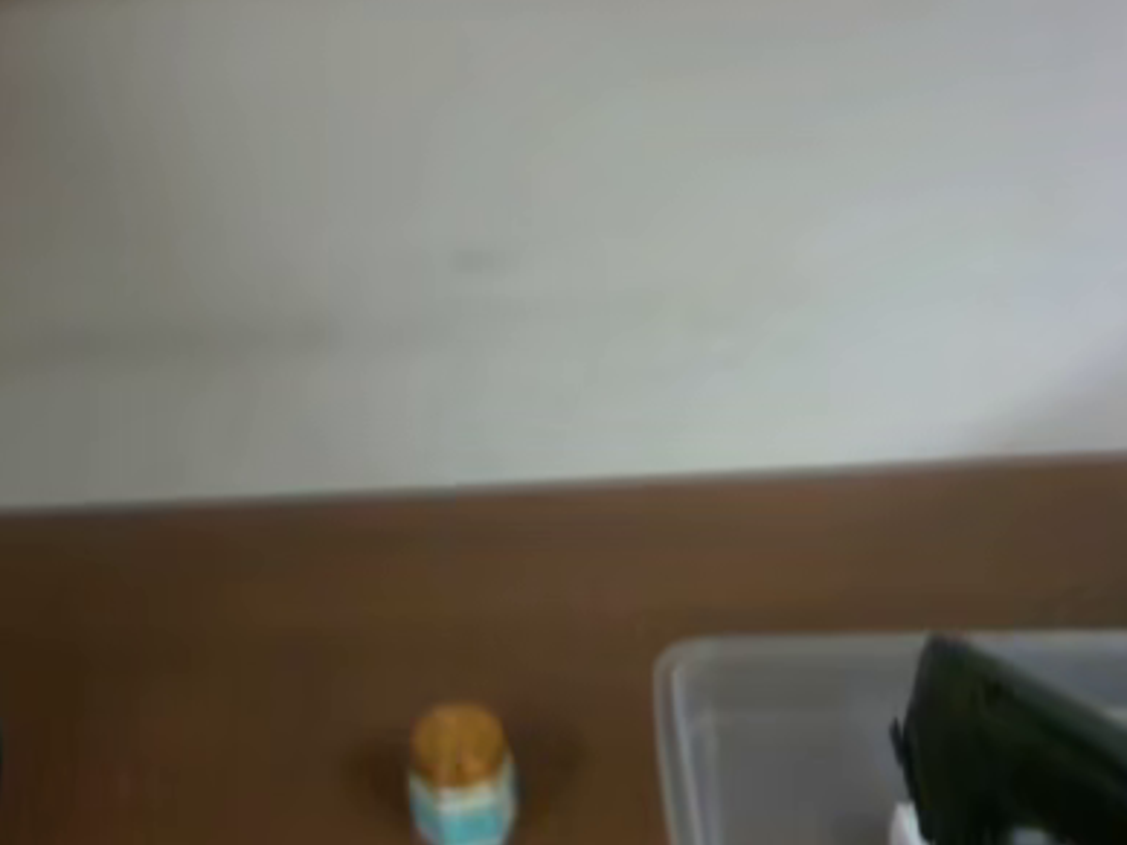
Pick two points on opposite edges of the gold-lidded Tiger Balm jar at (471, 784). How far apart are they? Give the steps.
Real span ~ 4.2 cm
Edge pixels: (411, 784), (512, 784)
Span in the image = 512 - 411 = 101 px
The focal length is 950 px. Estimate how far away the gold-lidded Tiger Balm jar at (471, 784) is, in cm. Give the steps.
Depth = focal length * real span / span in the image = 950 * 4.2 / 101 = 39.5 cm
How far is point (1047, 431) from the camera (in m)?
0.638
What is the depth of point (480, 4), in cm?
56.5
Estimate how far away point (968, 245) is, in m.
0.596
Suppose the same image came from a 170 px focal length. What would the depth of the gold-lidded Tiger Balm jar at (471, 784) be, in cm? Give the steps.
Depth = focal length * real span / span in the image = 170 * 4.2 / 101 = 7.1 cm
